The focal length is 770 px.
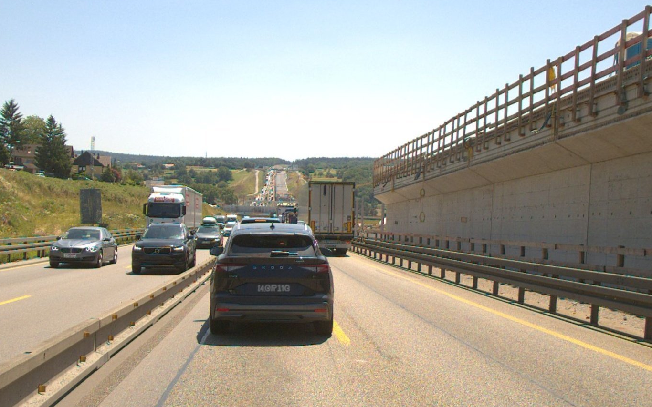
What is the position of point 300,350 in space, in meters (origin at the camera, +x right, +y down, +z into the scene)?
(-0.33, 1.81, 9.92)

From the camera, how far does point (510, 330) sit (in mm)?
12313

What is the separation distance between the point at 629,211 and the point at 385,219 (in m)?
42.4

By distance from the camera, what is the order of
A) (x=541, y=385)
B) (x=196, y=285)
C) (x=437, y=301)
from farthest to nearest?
(x=196, y=285), (x=437, y=301), (x=541, y=385)

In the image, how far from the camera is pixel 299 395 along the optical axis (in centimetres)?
716

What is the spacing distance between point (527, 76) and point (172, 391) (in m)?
21.0

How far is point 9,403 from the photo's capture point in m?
5.40

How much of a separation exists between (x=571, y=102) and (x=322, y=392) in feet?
56.7

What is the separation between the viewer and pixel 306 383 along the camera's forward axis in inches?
305

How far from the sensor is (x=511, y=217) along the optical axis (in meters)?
30.9

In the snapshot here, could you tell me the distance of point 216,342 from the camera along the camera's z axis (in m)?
10.4

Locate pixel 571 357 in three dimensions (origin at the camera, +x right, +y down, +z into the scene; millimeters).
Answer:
(3086, 1854, 9791)

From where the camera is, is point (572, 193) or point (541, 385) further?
point (572, 193)

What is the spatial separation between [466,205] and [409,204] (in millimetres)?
14964

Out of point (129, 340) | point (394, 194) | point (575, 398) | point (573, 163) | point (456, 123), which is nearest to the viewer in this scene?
point (575, 398)

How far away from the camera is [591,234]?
2328cm

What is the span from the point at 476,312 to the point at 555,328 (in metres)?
2.46

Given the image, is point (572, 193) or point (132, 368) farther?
point (572, 193)

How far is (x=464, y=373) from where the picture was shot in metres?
8.48

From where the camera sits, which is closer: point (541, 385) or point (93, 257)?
point (541, 385)

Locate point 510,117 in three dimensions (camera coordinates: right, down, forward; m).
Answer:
(6.48, -2.87, 27.52)

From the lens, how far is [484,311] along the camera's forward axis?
15082 mm

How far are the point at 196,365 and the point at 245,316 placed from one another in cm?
149
